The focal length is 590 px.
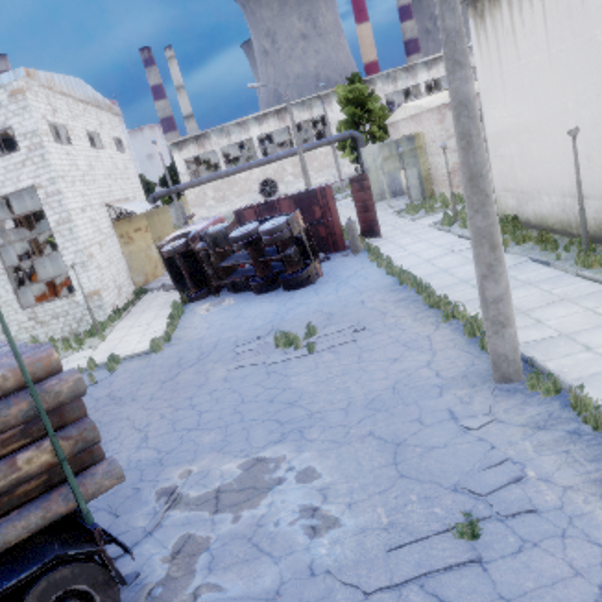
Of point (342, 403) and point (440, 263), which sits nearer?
point (342, 403)

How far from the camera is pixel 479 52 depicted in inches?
922

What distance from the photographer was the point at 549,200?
2060cm

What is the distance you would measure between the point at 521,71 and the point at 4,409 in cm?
1955

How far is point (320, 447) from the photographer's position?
10.1 metres

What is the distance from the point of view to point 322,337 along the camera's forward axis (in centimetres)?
1630

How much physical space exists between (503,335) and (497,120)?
1483 cm

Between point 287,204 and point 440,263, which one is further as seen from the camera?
point 287,204

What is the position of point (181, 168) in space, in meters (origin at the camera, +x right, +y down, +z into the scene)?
(-13.42, -14.09, 65.88)

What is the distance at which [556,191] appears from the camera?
1997cm

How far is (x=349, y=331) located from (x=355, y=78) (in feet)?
123

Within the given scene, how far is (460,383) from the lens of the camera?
11.3 meters

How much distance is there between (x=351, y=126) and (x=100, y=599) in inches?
1840

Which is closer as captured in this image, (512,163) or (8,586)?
(8,586)

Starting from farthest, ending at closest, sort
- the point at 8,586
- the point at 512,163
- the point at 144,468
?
1. the point at 512,163
2. the point at 144,468
3. the point at 8,586

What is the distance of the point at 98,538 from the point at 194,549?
1.96 m

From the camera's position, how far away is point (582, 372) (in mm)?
10555

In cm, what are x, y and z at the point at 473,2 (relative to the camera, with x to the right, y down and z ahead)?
(580, -1017, 2289)

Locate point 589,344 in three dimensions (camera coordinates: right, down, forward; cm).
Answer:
(526, 89, 1159)

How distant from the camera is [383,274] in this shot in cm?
2191

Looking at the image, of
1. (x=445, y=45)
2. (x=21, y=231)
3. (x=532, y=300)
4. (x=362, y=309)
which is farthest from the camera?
(x=21, y=231)

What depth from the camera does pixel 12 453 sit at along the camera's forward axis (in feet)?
19.1

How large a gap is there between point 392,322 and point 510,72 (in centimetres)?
1041
